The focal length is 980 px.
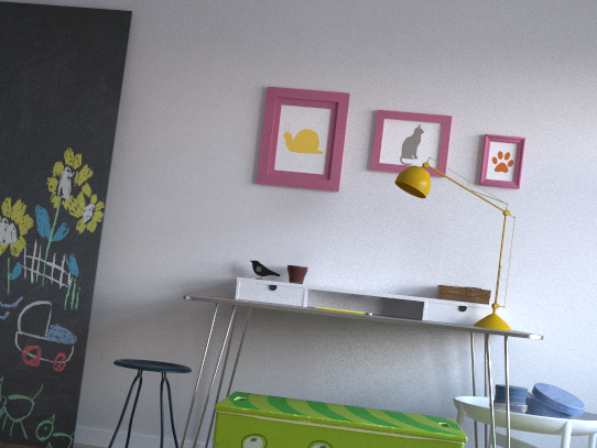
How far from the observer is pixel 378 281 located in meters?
4.38

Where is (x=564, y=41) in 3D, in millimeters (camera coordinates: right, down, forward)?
(1152, -788, 4409)

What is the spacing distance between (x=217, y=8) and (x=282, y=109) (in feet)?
1.83

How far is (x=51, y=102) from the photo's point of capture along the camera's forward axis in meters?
4.48

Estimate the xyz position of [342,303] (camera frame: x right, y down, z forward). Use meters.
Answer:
(0.19, 0.36, 4.37)

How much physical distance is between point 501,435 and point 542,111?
56.1 inches

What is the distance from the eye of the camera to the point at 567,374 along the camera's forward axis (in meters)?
4.29

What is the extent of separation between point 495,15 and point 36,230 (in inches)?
88.5

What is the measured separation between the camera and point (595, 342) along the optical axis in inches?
169

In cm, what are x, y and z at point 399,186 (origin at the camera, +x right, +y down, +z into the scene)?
(41, -15, 407)

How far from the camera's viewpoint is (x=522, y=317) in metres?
4.32

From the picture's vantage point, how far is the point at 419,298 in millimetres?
4160

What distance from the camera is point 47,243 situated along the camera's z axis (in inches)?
172

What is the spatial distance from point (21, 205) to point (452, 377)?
2089 millimetres

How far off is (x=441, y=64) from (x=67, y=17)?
172 centimetres

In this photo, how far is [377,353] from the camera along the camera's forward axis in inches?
172

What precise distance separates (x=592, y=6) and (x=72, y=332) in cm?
269

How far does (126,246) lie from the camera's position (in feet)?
14.7
